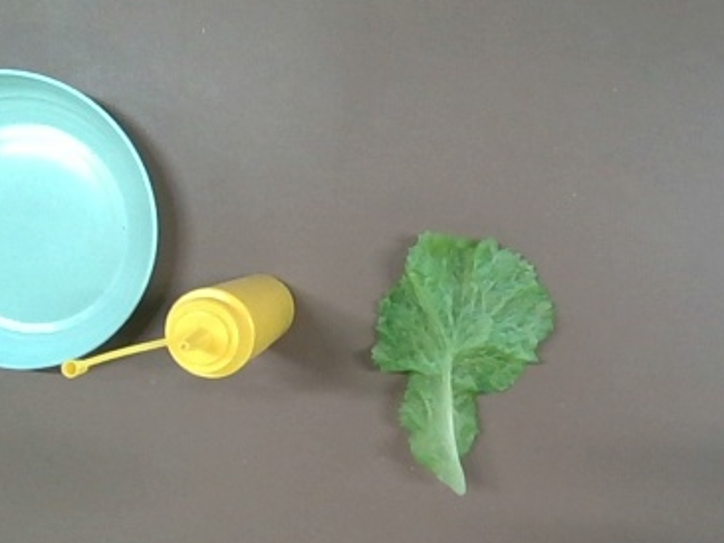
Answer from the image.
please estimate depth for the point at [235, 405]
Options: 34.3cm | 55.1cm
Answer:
55.1cm
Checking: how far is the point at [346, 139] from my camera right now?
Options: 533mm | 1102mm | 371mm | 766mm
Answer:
533mm
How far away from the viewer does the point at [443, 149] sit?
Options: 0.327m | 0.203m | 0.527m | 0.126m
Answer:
0.527m
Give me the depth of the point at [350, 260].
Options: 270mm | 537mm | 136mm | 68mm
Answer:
537mm
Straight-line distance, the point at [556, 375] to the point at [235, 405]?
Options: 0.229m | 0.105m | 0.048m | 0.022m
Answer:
0.229m
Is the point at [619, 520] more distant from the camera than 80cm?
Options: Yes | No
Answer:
No
